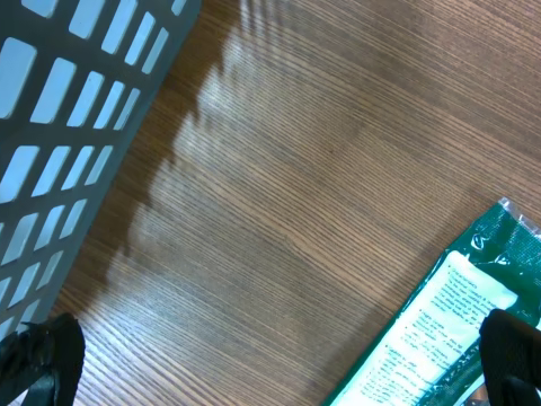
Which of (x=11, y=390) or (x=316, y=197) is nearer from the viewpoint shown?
(x=11, y=390)

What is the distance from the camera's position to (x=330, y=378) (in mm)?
267

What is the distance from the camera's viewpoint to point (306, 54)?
0.25m

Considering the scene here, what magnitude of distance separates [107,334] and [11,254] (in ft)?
0.40

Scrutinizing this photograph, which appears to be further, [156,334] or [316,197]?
[156,334]

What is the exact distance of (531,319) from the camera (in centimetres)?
23.3

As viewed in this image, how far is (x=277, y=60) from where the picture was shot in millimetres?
253

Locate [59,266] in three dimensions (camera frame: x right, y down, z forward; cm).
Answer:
(-14.8, 4.5, 26.3)

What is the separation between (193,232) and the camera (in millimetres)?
272

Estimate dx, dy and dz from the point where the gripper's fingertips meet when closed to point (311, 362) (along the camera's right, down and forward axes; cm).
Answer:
(2.6, 8.4, 17.3)

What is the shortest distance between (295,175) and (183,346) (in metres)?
0.16

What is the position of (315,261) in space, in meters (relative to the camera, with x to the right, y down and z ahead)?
(0.032, 0.042, 0.261)

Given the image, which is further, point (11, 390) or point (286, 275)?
point (286, 275)

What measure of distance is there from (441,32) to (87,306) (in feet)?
1.06

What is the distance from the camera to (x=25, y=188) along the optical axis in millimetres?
175

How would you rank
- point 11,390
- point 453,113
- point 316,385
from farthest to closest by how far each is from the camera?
point 316,385 → point 453,113 → point 11,390

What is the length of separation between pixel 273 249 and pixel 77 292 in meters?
0.16

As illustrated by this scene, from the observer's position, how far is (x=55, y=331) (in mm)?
81

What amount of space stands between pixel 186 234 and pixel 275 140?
0.310 ft

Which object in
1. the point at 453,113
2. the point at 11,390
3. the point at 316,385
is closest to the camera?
the point at 11,390

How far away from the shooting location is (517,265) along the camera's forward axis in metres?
0.23

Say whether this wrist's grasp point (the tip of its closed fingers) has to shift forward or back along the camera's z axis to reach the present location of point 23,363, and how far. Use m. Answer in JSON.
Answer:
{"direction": "back", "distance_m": 0.025}

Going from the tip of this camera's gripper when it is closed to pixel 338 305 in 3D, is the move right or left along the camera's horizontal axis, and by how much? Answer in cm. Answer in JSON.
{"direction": "right", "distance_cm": 4.5}

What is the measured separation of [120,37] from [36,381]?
157 mm

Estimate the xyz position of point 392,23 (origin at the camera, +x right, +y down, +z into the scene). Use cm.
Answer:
(8.2, -12.0, 24.0)

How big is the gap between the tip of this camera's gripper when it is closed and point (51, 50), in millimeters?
135

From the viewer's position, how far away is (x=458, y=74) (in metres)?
0.24
